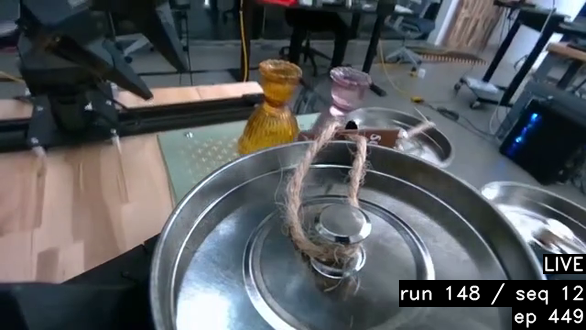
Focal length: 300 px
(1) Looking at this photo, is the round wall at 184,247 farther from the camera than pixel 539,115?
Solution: No
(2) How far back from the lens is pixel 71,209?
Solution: 397 mm
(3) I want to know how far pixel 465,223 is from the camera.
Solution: 85 mm
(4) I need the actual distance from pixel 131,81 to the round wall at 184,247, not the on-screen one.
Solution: 207 mm
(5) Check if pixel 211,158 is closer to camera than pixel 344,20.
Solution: Yes
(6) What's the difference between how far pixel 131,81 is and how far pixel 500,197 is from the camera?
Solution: 66 mm
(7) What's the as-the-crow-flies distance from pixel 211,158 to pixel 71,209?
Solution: 253 mm
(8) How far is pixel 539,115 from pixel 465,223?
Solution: 2748 mm
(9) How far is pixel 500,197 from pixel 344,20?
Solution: 2981 mm
